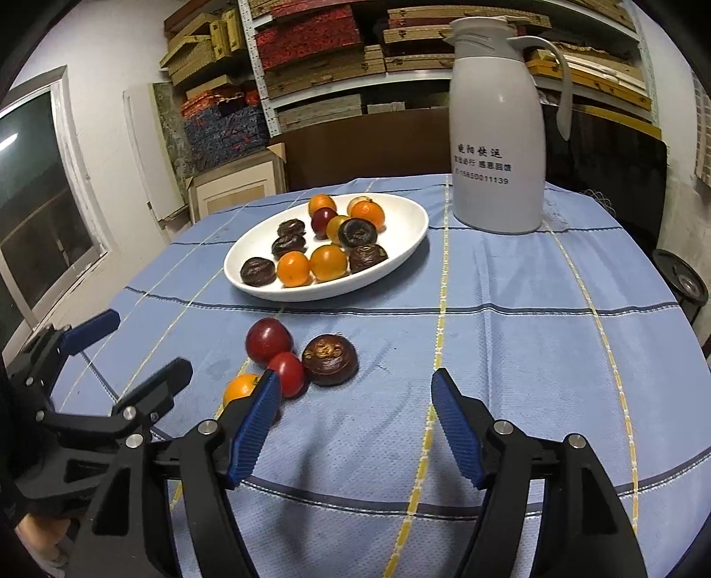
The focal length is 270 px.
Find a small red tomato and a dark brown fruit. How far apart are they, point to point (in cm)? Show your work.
Small red tomato: pixel (287, 366), depth ≈ 18.2 cm
Dark brown fruit: pixel (329, 358), depth ≈ 18.9 cm
Gap in the image plane ≈ 2.9 cm
Depth gap = 18.9 - 18.2 = 0.7 cm
Straight-line distance = sqrt(gap in the image plane^2 + depth gap^2) = sqrt(2.9^2 + 0.7^2) = 3.0 cm
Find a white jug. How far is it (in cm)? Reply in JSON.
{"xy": [497, 135], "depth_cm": 24.4}
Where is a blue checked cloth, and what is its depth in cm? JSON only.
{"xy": [322, 506], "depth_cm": 12.6}
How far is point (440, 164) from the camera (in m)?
0.972
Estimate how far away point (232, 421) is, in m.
0.076
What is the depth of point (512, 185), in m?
0.272
